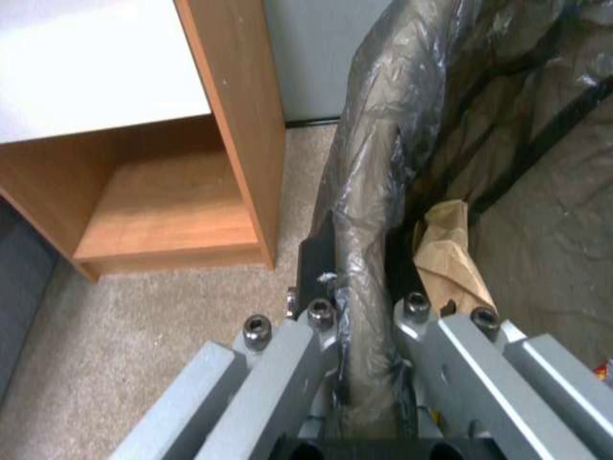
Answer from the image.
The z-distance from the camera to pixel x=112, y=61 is 13.0 inches.
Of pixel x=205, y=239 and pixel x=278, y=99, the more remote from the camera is pixel x=278, y=99.
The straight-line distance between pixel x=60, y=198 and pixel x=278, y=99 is 17.2 inches.
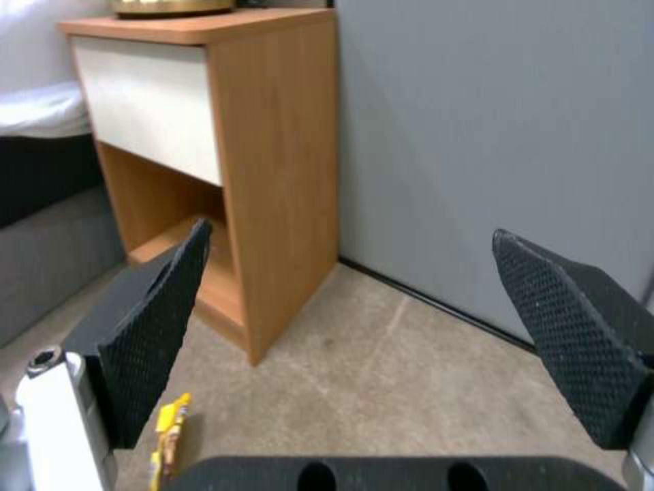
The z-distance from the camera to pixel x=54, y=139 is 25.0 inches.
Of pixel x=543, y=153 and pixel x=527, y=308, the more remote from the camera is pixel x=543, y=153.
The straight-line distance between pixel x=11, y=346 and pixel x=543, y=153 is 39.5 inches.
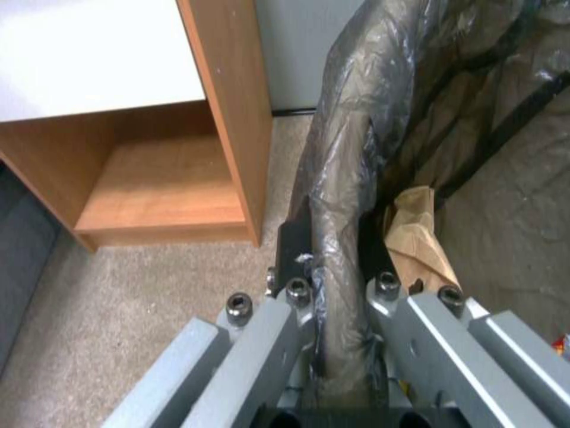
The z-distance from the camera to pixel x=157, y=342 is 20.1 inches.
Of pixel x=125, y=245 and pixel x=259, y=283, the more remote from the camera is pixel x=125, y=245.
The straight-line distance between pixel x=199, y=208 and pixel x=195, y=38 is 11.0 inches.
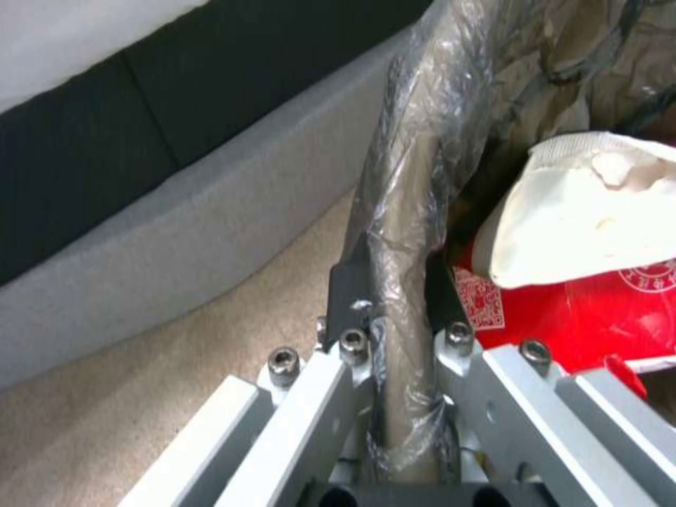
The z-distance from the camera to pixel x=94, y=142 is 13.7 inches.
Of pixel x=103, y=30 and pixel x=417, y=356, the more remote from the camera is pixel x=103, y=30.
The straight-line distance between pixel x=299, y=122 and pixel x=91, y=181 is 9.9 inches.
